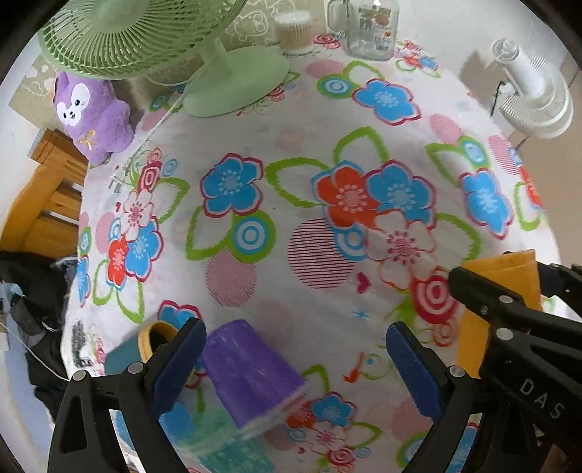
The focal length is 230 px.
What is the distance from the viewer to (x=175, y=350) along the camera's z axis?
7.8cm

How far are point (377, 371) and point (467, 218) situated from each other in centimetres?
18.0

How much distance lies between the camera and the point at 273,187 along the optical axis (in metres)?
0.23

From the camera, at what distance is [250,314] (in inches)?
7.93

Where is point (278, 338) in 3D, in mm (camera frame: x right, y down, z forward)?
(-12, 92, 192)

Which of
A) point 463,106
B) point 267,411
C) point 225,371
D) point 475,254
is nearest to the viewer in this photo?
point 267,411

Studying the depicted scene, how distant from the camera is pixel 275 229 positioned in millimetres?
219

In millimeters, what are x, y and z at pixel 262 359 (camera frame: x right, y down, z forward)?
(-21, 87, 145)

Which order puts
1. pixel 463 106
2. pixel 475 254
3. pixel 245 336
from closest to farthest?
pixel 245 336 < pixel 475 254 < pixel 463 106

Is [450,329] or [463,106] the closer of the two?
[450,329]

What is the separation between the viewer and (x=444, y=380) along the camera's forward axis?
5.6cm

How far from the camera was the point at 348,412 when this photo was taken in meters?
0.16

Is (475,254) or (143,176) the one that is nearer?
(475,254)

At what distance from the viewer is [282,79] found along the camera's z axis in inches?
10.94

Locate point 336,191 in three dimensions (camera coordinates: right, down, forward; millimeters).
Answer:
(44, -45, 219)

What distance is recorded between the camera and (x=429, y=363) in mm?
68

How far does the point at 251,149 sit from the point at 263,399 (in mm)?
247

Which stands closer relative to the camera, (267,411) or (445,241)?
(267,411)

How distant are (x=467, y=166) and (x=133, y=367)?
0.33 meters

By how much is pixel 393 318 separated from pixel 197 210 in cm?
23.0

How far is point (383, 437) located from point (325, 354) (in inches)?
4.55

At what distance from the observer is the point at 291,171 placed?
0.23m

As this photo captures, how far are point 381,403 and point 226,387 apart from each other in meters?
0.14
